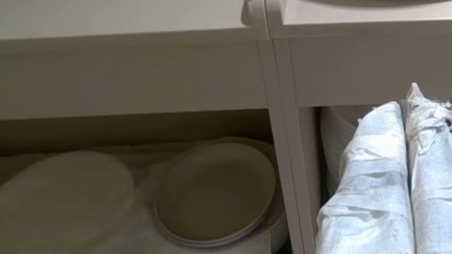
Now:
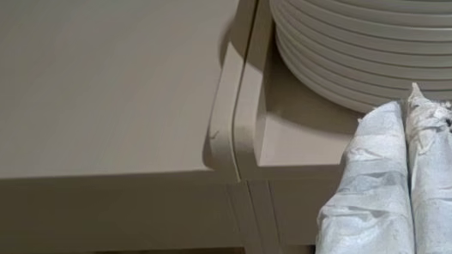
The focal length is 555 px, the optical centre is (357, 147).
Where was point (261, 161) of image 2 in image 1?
[285, 21]
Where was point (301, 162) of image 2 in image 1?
[315, 22]
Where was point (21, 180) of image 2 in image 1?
[105, 38]
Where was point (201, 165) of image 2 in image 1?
[239, 23]
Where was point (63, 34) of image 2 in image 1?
out of view
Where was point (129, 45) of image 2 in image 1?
out of view
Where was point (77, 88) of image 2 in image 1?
out of view
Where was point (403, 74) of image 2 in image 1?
out of view
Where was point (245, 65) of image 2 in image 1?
out of view
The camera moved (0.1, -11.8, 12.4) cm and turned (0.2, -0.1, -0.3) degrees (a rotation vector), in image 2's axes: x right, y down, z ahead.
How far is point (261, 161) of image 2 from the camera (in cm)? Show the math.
Same point in image 1: (285, 21)
Lens distortion: small
Without the rotation = (285, 21) rotated by (-0.2, 0.1, 0.3) degrees = (287, 23)
Disparity in y = 23 - 161 = -138 px
Pixels from centre = 23 - 147 = -124 px
Depth = (focal length * move down - pixels from centre * move ahead) / disparity = (555 * (-11.8) - (-124) * 12.4) / (-138) = (-6549 - (-1537.6)) / (-138) = -5011.4 / (-138) = 36.3 cm
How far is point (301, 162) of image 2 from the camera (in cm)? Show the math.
Same point in image 1: (315, 22)
Lens distortion: small
Without the rotation = (315, 22) rotated by (-0.2, 0.1, 0.3) degrees = (317, 24)
Disparity in y = 24 - 162 = -138 px
Pixels from centre = 24 - 147 = -123 px
Depth = (focal length * move down - pixels from centre * move ahead) / disparity = (555 * (-11.8) - (-123) * 12.4) / (-138) = (-6549 - (-1525.2)) / (-138) = -5023.8 / (-138) = 36.4 cm
